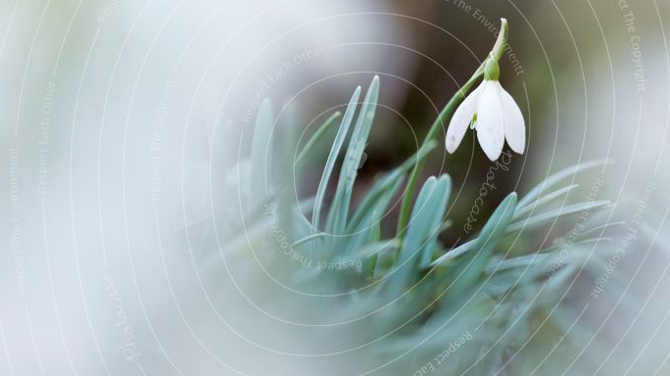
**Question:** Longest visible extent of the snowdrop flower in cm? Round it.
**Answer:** 3 cm or so.

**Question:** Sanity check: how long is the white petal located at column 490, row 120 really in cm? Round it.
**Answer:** Probably 2 cm.

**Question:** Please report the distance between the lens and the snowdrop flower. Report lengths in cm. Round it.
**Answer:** Estimated at 20 cm.

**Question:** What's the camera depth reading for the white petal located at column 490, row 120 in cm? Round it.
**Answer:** I'd say 20 cm.

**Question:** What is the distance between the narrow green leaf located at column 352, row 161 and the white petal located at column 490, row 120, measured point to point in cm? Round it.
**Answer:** My estimate is 4 cm.

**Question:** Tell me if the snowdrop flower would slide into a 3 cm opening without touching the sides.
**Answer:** yes

